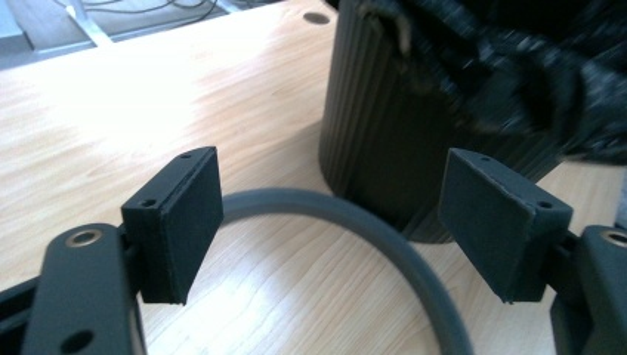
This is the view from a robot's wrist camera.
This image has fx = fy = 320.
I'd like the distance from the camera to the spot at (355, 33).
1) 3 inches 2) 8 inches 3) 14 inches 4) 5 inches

2

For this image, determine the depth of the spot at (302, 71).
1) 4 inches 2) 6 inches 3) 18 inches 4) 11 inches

3

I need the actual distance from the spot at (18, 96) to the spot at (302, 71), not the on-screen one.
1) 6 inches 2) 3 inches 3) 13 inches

3

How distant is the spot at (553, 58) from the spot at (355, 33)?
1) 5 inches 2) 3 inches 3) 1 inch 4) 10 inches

1

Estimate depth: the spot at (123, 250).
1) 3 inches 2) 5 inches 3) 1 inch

1

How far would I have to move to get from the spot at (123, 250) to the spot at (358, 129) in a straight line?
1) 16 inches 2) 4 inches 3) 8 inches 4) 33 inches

3

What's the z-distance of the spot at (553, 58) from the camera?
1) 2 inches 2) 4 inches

2

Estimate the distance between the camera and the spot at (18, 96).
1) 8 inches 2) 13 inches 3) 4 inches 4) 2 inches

2

